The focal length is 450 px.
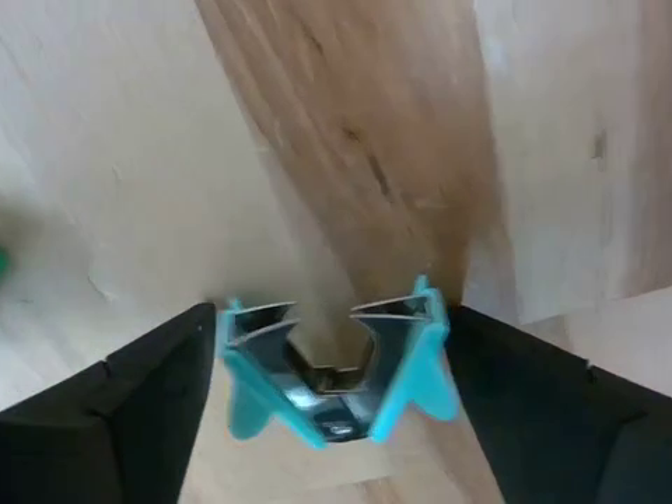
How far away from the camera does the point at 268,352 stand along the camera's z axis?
3.50 inches

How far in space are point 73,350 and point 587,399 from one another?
11.2 centimetres

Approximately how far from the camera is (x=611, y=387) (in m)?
0.071

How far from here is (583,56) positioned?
0.280ft

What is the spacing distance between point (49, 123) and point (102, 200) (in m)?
0.018

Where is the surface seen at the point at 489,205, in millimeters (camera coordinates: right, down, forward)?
(32, -10, 99)

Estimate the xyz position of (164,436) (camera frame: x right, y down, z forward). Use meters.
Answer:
(-0.028, 0.030, 0.072)

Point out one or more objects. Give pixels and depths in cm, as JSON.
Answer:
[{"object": "teal remover", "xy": [332, 377], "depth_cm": 10.6}]

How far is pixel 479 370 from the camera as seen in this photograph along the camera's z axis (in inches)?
3.71

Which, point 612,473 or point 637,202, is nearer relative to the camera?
point 612,473

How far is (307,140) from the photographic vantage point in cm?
8.9

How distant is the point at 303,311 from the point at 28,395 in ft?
0.266

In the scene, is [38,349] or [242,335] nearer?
[242,335]

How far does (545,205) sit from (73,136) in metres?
0.097

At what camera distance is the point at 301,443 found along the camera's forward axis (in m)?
0.132

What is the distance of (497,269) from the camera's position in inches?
4.20

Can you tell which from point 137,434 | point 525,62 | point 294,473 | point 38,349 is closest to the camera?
point 137,434

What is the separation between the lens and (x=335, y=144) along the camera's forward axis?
0.090m
